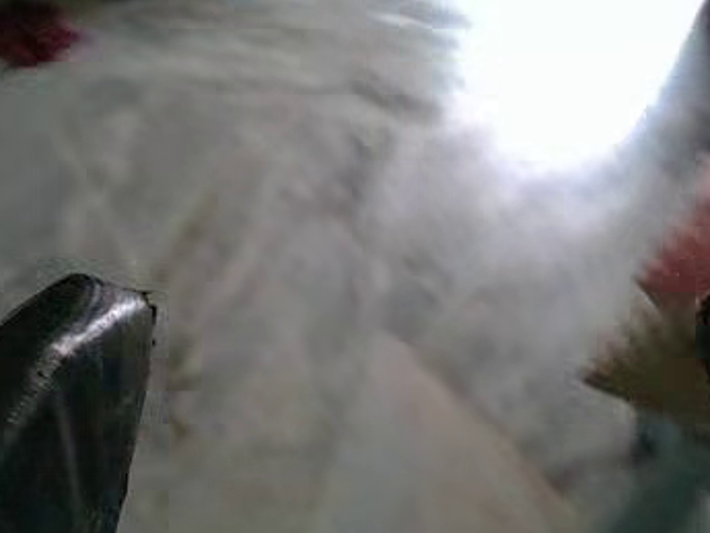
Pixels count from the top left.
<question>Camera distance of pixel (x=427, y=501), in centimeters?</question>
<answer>93.4 cm, roughly.</answer>
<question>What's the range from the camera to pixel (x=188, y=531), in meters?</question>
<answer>It's roughly 0.887 m from the lens.</answer>
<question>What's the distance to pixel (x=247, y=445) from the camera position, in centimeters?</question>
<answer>Roughly 96.5 cm from the viewpoint.</answer>
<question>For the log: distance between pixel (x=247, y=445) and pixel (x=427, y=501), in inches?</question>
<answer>Just about 8.3 in.</answer>
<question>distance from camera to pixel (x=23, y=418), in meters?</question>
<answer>Close to 0.068 m.</answer>
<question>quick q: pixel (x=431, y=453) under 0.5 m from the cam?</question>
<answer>no</answer>
